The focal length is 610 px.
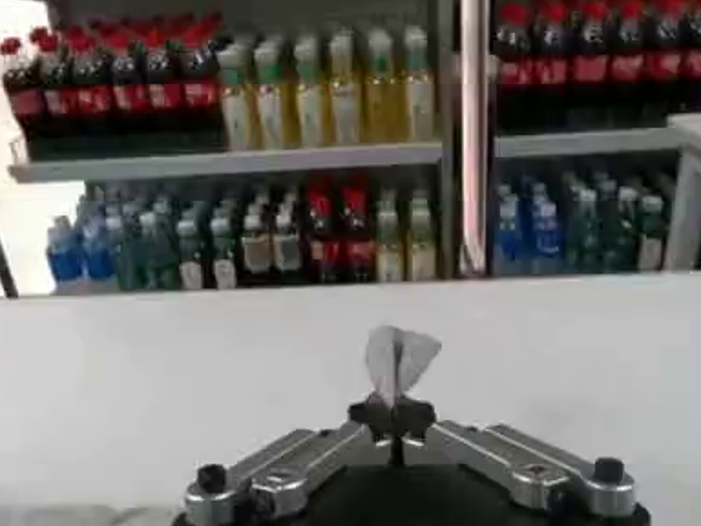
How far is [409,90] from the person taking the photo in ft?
3.88

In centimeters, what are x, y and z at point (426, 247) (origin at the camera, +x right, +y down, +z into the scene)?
(16.4, -3.2, 129.7)

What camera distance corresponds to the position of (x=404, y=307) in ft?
1.56

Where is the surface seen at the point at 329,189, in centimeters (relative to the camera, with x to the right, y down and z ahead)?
(-4.5, -16.4, 136.7)

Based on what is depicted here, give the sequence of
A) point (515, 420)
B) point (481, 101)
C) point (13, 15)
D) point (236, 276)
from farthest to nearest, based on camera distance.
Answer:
point (13, 15), point (236, 276), point (481, 101), point (515, 420)

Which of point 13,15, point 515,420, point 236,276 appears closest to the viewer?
point 515,420

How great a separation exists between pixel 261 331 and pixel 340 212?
34.68 inches

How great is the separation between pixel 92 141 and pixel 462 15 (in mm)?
788

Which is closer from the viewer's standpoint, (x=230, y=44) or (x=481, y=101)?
(x=481, y=101)

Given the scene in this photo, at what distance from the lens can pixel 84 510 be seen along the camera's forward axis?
1.014 feet

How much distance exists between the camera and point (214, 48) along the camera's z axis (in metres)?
1.23

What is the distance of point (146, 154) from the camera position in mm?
1244

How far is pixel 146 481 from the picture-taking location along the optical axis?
12.78 inches

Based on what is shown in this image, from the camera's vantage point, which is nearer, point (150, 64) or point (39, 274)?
point (150, 64)

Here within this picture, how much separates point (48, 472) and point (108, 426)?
4.2 centimetres

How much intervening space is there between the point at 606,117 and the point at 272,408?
106.1 cm

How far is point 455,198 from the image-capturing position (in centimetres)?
120.5

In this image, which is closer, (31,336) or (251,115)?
(31,336)

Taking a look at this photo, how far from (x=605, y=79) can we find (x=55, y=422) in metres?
1.14

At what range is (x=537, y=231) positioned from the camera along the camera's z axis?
124.8cm

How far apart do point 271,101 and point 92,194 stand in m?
0.68

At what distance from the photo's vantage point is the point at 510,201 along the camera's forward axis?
1.32 metres

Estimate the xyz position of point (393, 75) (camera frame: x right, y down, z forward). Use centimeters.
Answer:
(8.5, -36.4, 119.2)
